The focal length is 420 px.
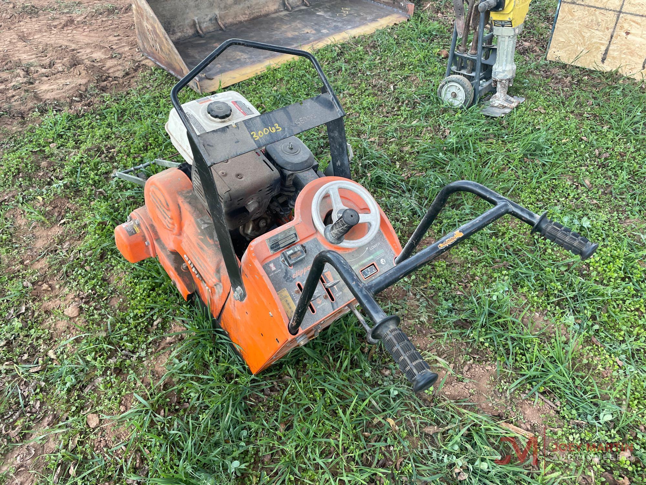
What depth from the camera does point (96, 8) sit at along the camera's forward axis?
6492 millimetres

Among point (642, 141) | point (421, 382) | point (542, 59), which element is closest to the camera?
point (421, 382)

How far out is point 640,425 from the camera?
7.58 feet

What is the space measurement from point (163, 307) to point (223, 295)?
0.76 metres

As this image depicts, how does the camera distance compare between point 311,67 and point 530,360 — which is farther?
point 311,67

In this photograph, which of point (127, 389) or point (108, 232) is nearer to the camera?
point (127, 389)

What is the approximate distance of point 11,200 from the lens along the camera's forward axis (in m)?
3.69

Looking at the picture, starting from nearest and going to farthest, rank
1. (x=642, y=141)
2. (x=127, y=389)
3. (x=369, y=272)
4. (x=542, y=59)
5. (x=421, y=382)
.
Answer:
(x=421, y=382)
(x=369, y=272)
(x=127, y=389)
(x=642, y=141)
(x=542, y=59)

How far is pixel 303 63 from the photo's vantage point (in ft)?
16.7

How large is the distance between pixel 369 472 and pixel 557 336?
4.74 ft

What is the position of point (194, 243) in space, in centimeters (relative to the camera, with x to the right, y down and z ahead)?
(-74, 0, 244)

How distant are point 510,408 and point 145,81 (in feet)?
16.4

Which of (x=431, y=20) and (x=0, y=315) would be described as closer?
(x=0, y=315)

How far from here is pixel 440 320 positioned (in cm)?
283

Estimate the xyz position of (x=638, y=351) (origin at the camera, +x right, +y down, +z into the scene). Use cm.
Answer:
(196, 68, 262)

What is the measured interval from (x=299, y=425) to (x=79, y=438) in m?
1.23

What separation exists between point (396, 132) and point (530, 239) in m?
1.71

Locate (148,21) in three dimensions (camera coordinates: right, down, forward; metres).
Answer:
(-2.05, -2.60, 4.95)

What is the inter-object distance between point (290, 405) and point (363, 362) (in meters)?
0.50

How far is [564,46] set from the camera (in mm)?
4914

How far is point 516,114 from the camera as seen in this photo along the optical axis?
13.8ft

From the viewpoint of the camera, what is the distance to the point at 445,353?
2.70 meters

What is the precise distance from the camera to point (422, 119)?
433 cm
